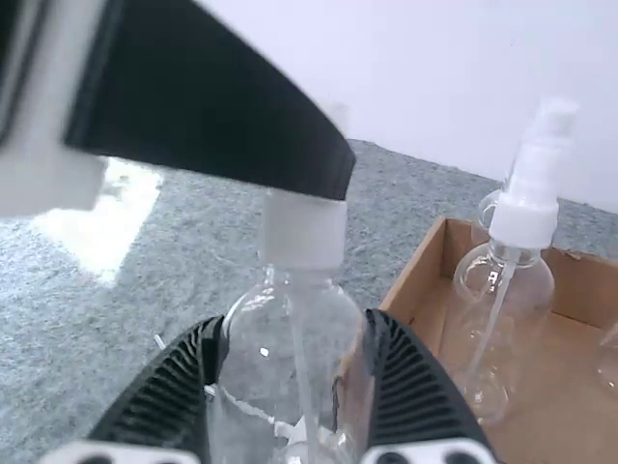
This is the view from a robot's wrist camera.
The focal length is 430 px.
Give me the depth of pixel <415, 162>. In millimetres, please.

about 463 mm

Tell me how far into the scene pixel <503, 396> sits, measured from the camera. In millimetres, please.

about 231 mm

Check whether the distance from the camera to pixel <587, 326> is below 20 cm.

no

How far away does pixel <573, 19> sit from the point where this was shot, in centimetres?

about 34.1 cm

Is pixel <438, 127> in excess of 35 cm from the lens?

yes

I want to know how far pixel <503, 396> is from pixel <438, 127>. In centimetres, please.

about 29.1 cm

